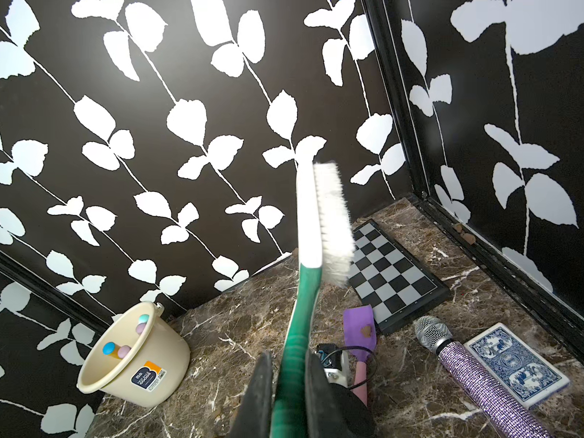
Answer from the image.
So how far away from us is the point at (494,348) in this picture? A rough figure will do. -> Roughly 0.37 meters from the viewpoint.
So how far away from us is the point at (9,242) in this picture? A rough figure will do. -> Roughly 0.71 meters from the viewpoint.
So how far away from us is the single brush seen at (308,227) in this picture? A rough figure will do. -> Roughly 0.13 meters from the viewpoint.
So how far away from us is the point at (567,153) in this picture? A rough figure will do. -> Roughly 0.30 meters from the viewpoint.
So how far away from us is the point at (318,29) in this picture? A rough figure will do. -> Roughly 0.55 meters from the viewpoint.
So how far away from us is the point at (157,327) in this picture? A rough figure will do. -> Roughly 0.61 meters from the viewpoint.
